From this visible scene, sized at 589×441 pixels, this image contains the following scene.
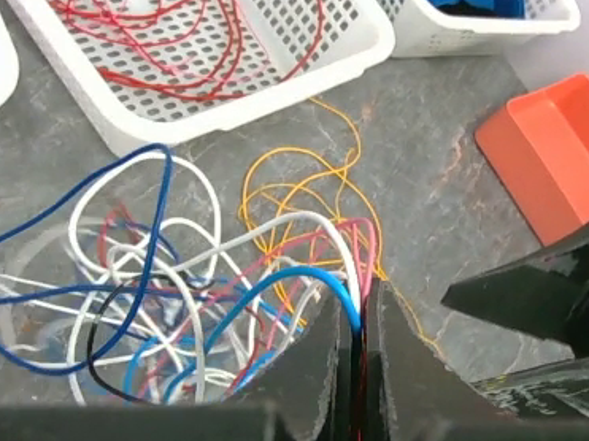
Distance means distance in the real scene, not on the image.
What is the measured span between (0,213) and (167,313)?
125 mm

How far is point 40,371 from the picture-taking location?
0.395m

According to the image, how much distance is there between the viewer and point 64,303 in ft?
1.379

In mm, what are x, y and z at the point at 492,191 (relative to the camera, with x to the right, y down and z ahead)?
(213, -32, 647)

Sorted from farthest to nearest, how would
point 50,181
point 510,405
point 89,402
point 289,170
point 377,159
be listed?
1. point 377,159
2. point 289,170
3. point 50,181
4. point 89,402
5. point 510,405

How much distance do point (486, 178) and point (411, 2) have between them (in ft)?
0.669

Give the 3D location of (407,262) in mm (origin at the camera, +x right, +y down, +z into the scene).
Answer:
(102, 38, 555)

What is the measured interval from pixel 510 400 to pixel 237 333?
0.824ft

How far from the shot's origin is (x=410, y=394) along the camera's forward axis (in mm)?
80

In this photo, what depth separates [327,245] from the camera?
52.5 centimetres

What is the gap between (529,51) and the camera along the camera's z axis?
2.566 feet

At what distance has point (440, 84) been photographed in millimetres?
684

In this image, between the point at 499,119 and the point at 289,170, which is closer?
the point at 289,170

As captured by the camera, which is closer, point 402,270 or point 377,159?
point 402,270

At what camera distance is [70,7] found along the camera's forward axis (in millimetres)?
510

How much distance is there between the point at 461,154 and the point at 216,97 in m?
0.272

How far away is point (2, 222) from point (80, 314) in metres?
0.079

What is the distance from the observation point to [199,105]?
0.523 meters

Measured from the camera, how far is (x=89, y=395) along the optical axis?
1.320 feet

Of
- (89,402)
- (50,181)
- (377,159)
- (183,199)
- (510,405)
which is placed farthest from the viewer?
(377,159)

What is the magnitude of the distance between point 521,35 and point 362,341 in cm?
63.7

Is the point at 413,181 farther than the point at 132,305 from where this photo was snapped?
Yes

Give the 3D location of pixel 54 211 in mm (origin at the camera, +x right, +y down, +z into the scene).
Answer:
(-161, -6, 444)
